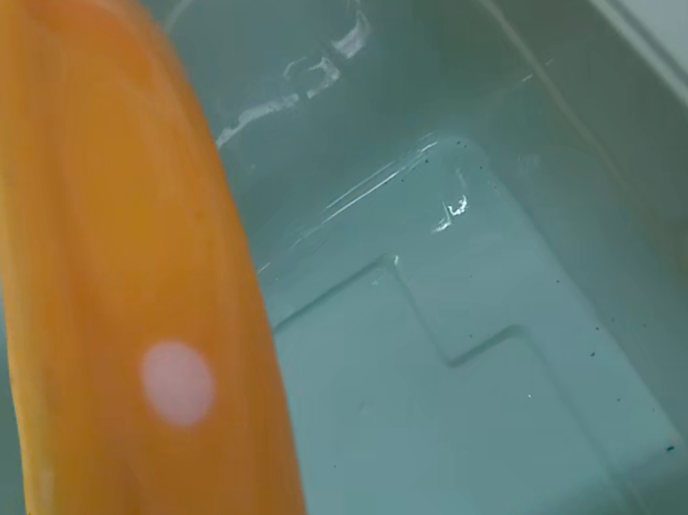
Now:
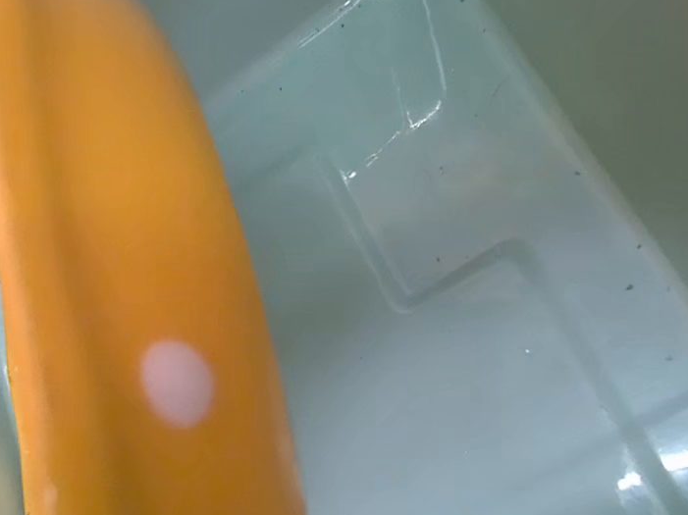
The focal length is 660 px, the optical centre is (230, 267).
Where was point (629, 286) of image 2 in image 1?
[592, 354]
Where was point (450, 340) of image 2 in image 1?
[479, 389]
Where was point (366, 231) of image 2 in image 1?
[421, 317]
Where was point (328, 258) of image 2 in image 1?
[396, 334]
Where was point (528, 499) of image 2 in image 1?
[532, 492]
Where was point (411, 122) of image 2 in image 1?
[449, 245]
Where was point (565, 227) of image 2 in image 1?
[550, 315]
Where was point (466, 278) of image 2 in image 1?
[488, 348]
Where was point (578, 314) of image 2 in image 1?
[560, 371]
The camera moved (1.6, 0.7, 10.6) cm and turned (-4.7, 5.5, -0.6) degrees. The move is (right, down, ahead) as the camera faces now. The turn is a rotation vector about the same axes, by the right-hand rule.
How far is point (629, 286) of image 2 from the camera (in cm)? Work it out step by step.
Same point in image 1: (592, 354)
Lens distortion: small
Corrected for the turn = (592, 354) rotated by (4.7, -5.5, 0.6) degrees = (511, 300)
Shift in x = 511 - 629 = -118 px
Pixels from centre = 511 - 230 = 281 px
Depth = (focal length × move right - pixels from centre × move ahead) / shift = (660 × 1.6 - 281 × 10.6) / (-118) = (1056 - 2978.6) / (-118) = -1922.6 / (-118) = 16.3 cm
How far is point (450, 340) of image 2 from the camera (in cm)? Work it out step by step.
Same point in image 1: (479, 389)
Lens distortion: small, but non-square pixels can throw off triangulation
Depth ≈ 17.5 cm
